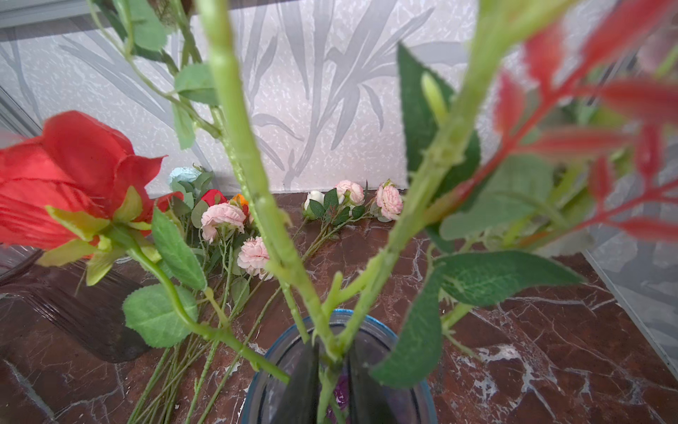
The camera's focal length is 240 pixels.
Q: What distance is the dark vase at x=83, y=310 from the camera at? Write numbers in words.
A: thirty centimetres
Q: For the red rose at x=74, y=170, give the up-or-down offset from the gripper's boresight in the wrist image. Write numbers in words.
A: up by six centimetres
Q: Is the red rose at x=74, y=170 left or right of the gripper, and by how much? Write numbers in words.
A: left by twelve centimetres
Q: Does the dark vase at x=83, y=310 lie left or right of the jaws?
A: left
Q: Distance from the jaw tips to the red rose at x=74, y=170 along the approach axis? Write numbers in words.
A: five centimetres
